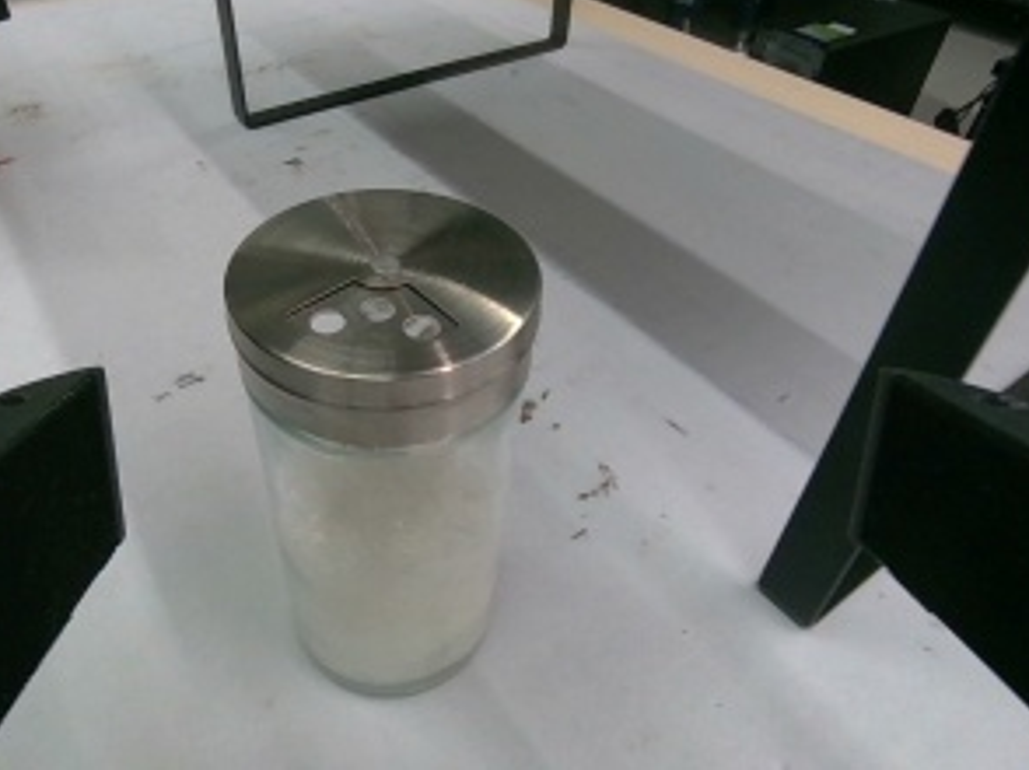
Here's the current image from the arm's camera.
distance from camera to the round steel lid? (Unit: cm)

In this image, the depth of the round steel lid is roughly 11.7cm.

Jaw opening for the round steel lid? (Unit: cm)

A grasp on the round steel lid requires a jaw opening of about 4.4cm.

